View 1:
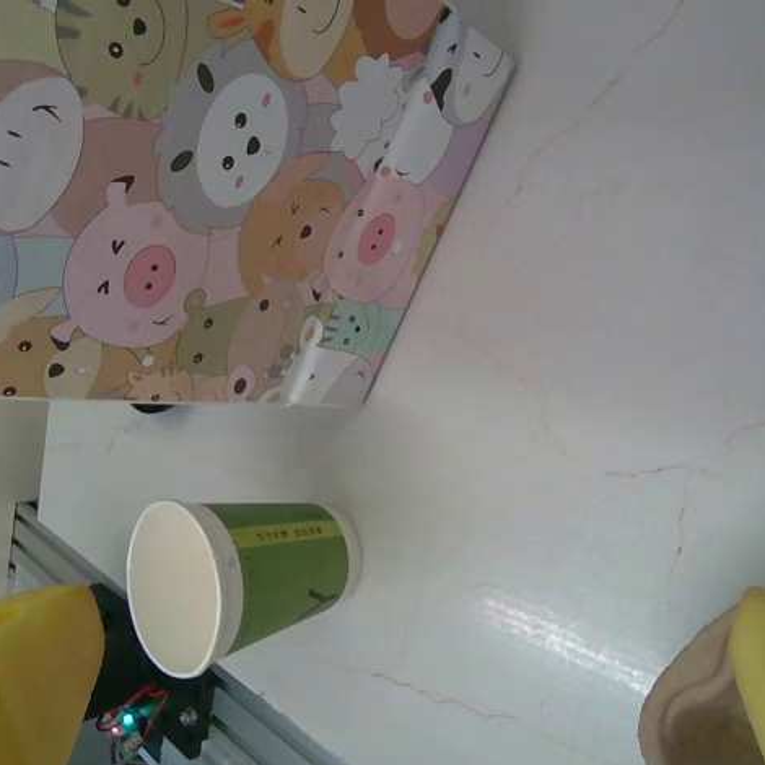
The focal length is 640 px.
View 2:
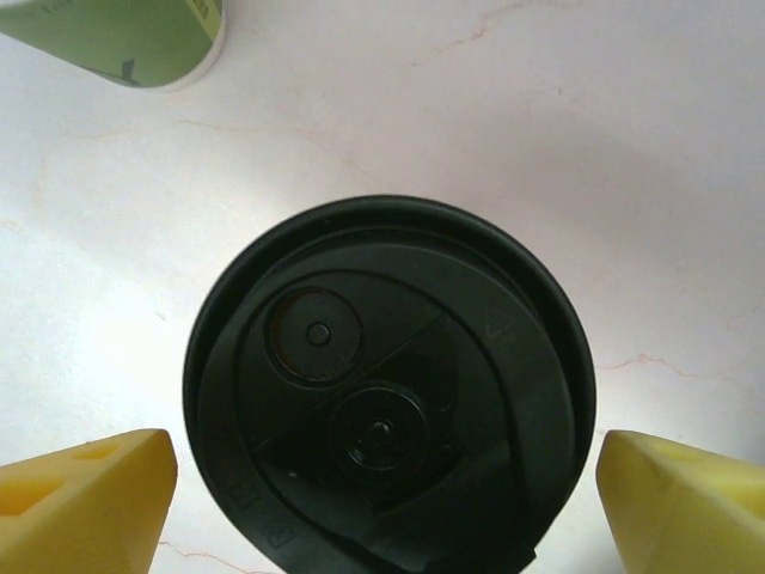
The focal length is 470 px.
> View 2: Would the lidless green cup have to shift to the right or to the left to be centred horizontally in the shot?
Right
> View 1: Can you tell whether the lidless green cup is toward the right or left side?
Left
